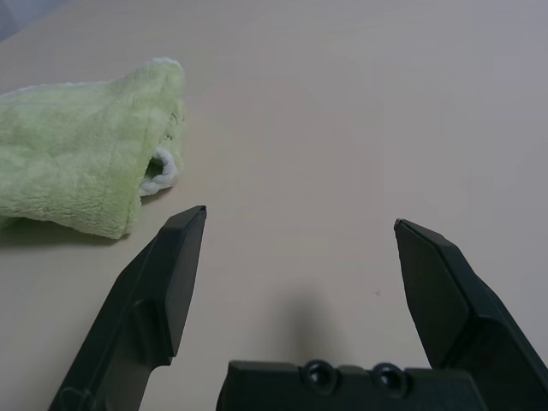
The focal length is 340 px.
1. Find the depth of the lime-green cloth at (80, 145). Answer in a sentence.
The distance between the lens and the lime-green cloth at (80, 145) is 0.188 metres.
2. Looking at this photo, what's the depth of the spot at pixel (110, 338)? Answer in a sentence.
The distance between the lens and the spot at pixel (110, 338) is 0.068 metres.
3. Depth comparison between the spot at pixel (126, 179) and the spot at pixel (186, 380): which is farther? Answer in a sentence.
Looking at the spot at pixel (126, 179) and the spot at pixel (186, 380), the one further back is the spot at pixel (126, 179).
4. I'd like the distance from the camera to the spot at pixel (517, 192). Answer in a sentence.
Judging by eye, the spot at pixel (517, 192) is 0.190 metres from the camera.
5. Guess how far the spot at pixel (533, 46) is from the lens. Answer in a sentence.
Judging by eye, the spot at pixel (533, 46) is 0.309 metres from the camera.
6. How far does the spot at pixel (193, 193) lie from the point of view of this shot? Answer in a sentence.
Relative to the camera, the spot at pixel (193, 193) sits at a depth of 0.212 metres.
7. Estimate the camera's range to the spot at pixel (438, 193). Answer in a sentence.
In this image, the depth of the spot at pixel (438, 193) is roughly 0.196 metres.
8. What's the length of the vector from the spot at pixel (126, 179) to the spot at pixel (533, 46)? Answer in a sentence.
The actual distance between the spot at pixel (126, 179) and the spot at pixel (533, 46) is close to 0.368 metres.
